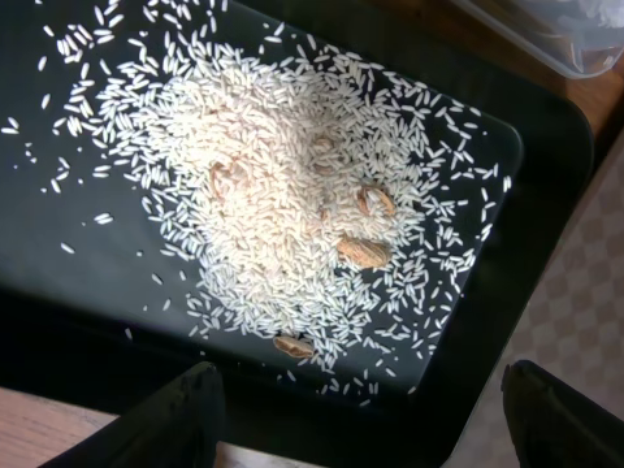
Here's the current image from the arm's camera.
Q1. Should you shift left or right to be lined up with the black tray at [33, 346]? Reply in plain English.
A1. Going by the photo, left.

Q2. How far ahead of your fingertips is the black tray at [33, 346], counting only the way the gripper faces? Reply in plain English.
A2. I'd say 7.1 cm.

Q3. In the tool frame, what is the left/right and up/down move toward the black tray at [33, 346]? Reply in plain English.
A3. The gripper should go 14.3 cm left and 5.2 cm down.

